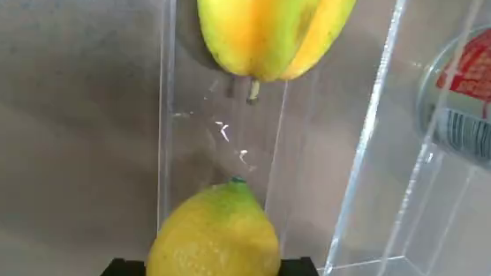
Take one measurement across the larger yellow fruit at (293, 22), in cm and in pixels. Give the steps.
Actual size ≈ 6.2 cm
Opposite edges: (200, 22), (345, 22)
Size in the image = 345 − 200 = 145 px
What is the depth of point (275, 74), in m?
0.14
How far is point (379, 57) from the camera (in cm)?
21.8
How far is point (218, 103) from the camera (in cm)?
19.6
